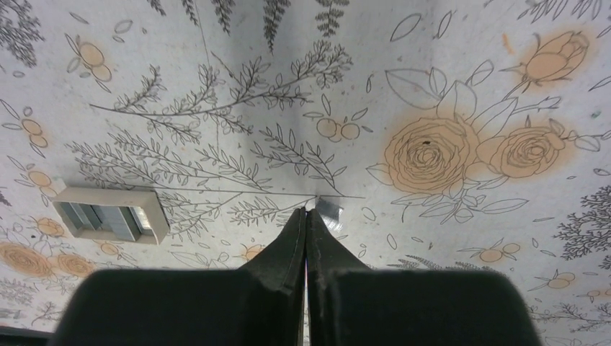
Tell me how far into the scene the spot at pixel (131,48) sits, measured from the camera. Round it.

5in

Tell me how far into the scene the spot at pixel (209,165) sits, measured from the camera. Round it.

6in

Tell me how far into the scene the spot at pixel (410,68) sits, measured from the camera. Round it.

5in

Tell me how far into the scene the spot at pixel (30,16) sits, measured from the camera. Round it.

5in

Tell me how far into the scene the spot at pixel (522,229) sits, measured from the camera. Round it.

6in

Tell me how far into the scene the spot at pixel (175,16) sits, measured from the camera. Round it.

5in

